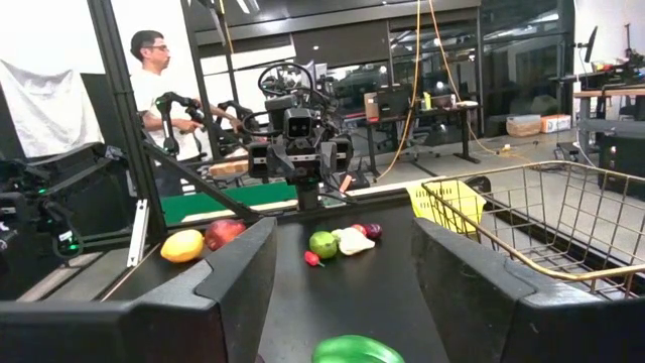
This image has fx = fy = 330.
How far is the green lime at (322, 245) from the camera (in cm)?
54.2
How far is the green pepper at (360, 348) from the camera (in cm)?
26.1
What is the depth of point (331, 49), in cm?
389.3
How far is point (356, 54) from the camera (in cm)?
392.5
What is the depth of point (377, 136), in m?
4.302
